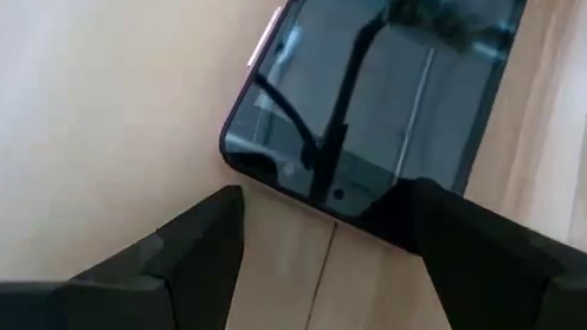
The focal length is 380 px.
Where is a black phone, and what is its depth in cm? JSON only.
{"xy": [359, 116], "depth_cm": 11.3}
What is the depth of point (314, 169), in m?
0.107
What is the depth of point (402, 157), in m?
0.113
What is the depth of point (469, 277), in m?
0.078
